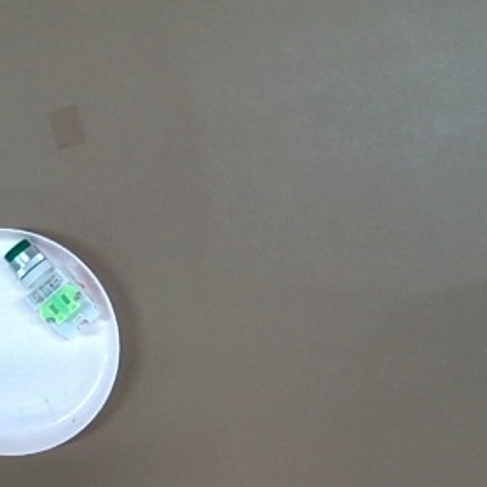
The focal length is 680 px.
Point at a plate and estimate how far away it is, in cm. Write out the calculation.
Pixel: (6, 386)
Edges: (5, 229), (5, 454)
Size in pixels = 454 − 229 = 225 px
True size ≈ 18.4 cm
Depth = focal length × true size / size in pixels = 680 × 18.4 / 225 = 55.6 cm
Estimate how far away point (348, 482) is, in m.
0.57
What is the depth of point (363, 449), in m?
0.56
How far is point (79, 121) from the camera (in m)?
0.52
